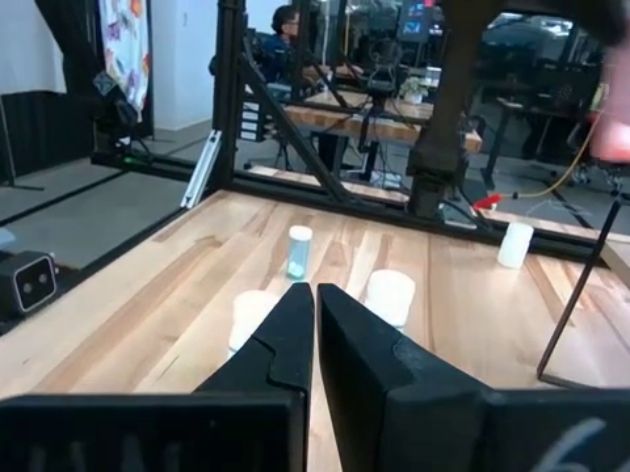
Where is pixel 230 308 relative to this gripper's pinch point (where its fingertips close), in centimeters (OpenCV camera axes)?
(-9.3, 6.0, 34.4)

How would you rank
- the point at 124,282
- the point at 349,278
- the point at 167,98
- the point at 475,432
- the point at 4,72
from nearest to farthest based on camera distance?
the point at 475,432, the point at 124,282, the point at 349,278, the point at 4,72, the point at 167,98

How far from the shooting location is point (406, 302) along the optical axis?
14.85 inches

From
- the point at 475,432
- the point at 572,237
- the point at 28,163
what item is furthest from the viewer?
the point at 28,163

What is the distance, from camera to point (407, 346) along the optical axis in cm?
7.3

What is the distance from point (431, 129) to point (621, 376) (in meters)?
0.383

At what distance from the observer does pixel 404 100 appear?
2.057 meters

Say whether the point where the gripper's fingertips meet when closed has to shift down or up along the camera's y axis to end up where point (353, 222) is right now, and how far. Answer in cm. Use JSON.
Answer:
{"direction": "up", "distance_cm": 4.1}

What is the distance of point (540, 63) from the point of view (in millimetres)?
4150

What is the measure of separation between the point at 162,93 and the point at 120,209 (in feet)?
5.850

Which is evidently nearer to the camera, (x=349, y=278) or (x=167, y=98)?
(x=349, y=278)

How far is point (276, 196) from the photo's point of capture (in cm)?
77.4

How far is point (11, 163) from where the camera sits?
2.920 metres

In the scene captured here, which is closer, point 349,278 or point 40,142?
point 349,278

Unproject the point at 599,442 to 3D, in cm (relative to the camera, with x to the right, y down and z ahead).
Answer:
(2.3, 1.7, 3.7)

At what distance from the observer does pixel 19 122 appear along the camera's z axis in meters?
2.932

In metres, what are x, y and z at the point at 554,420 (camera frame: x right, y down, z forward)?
(0.019, 0.015, 0.036)

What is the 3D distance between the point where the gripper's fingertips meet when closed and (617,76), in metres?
0.172

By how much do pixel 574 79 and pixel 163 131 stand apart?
394.5 cm

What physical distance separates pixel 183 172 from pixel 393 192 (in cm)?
41.5

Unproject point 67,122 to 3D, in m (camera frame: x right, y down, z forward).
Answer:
(-2.054, -0.944, 3.383)

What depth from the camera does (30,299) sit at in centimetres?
38.3

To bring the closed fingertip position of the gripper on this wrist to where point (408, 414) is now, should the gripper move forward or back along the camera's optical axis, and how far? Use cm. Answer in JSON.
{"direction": "back", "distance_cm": 5.7}

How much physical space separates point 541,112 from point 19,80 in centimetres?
451.1

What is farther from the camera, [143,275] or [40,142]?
[40,142]

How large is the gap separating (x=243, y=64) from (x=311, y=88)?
1504 mm

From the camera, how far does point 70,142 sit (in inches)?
135.90
